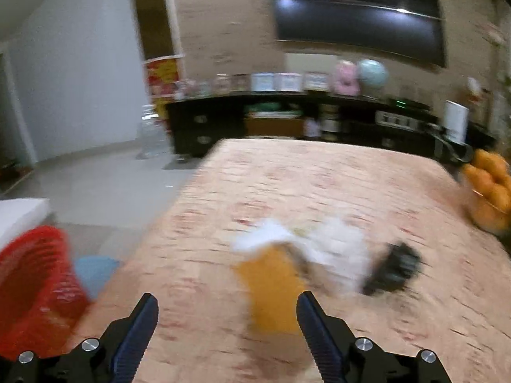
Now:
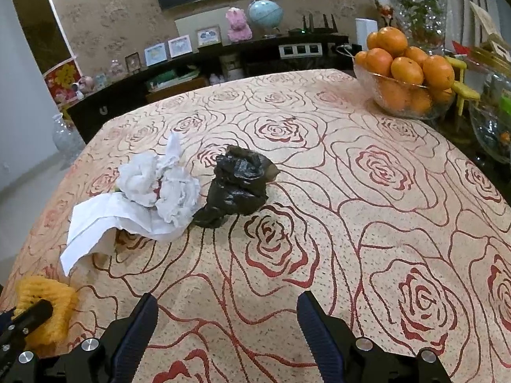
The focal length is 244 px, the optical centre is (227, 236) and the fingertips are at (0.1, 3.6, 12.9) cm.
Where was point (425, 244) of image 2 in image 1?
[483, 336]
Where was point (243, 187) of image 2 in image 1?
[403, 274]
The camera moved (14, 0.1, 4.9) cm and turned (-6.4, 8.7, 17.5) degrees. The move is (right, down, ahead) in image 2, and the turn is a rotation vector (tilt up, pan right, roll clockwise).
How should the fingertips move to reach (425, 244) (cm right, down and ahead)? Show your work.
In image 1: (483, 336)
Lens distortion: too large to triangulate
Estimated depth ≈ 14.2 cm
Right of the camera ≈ 15.4 cm
Down from the camera ≈ 0.6 cm
From the fingertips = (right, down, depth) - fingertips = (15.4, 0.6, 14.2) - (0.1, 3.6, 12.9) = (15.3, -3.0, 1.3) cm
If I closed now, would that point be between the fingertips? no
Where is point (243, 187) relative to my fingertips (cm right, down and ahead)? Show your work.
In image 1: (403, 274)
Lens distortion: too large to triangulate
Estimated depth ≈ 17.9 cm
Right of the camera = (x - centre x) · depth / focal length = (243 - 227) · 17.9 / 244 = 1.2 cm
Down from the camera = (y - centre y) · depth / focal length = (187 - 236) · 17.9 / 244 = -3.6 cm
From the fingertips = (right, down, depth) - fingertips = (1.2, -3.6, 17.9) - (0.1, 3.6, 12.9) = (1.1, -7.2, 5.0) cm
If I closed now, would that point be between the fingertips? no
